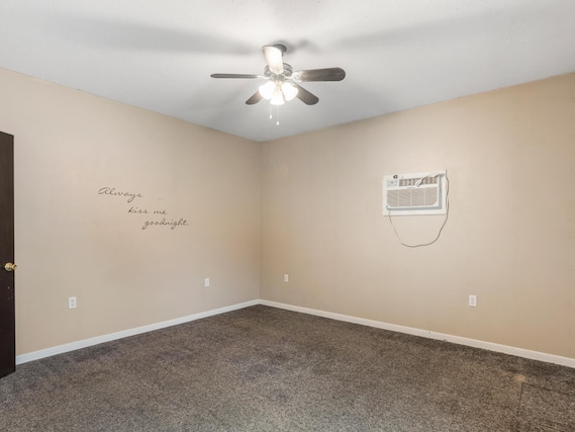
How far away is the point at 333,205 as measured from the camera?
4396 mm

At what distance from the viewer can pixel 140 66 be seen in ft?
9.02

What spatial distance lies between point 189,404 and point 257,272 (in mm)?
2960

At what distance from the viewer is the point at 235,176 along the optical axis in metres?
4.82

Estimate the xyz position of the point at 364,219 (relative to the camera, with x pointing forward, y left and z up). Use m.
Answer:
(4.12, -0.94, -0.04)

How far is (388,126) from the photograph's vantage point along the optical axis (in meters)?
3.95

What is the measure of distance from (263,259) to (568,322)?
3.55m

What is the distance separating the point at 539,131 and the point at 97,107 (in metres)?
4.25

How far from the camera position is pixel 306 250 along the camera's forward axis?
4657 mm

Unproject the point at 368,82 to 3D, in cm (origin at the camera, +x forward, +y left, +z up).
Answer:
(312, -75, 124)

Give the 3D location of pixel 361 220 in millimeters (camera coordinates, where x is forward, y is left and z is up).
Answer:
(4145, -912, -51)

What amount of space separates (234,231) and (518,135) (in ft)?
11.4

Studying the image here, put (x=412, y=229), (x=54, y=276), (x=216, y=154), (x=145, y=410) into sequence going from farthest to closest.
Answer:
(x=216, y=154) > (x=412, y=229) > (x=54, y=276) > (x=145, y=410)

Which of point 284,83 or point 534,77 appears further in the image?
point 534,77

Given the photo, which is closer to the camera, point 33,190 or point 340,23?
point 340,23

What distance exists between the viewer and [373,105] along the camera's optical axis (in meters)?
3.69

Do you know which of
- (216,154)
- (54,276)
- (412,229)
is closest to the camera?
(54,276)

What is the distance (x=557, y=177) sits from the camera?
300 cm

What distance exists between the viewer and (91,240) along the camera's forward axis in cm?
327

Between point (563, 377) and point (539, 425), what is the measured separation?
91 centimetres

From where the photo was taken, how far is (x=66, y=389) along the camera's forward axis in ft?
7.72

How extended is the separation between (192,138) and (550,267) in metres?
4.03

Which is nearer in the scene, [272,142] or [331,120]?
[331,120]
